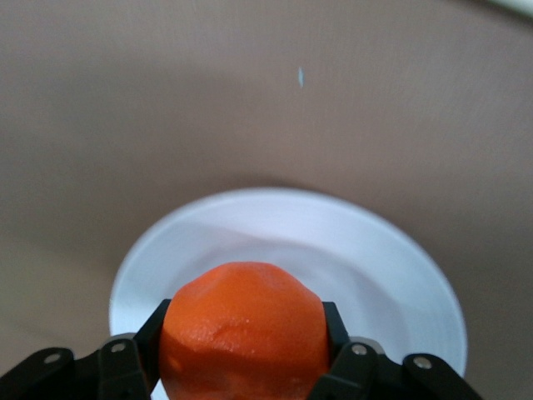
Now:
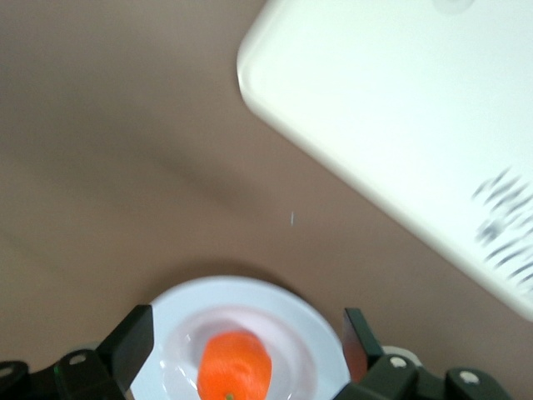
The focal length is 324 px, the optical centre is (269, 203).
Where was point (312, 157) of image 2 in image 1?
out of view
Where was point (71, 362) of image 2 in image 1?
on the gripper
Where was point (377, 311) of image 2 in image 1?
[481, 205]
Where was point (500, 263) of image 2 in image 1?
out of view
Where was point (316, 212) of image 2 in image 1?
[336, 57]
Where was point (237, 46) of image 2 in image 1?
out of view
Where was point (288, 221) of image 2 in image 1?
[294, 89]
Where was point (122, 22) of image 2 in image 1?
out of view
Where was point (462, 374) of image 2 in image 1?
on the gripper
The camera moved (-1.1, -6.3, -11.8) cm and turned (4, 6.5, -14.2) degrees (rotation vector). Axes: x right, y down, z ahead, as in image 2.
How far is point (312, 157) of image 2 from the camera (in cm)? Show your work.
Match in image 1: out of view, so can't triangulate
Depth ≈ 28.3 cm
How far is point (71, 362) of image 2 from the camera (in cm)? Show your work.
Match in image 1: it moves with the camera, so can't triangulate
Depth ≈ 10.2 cm
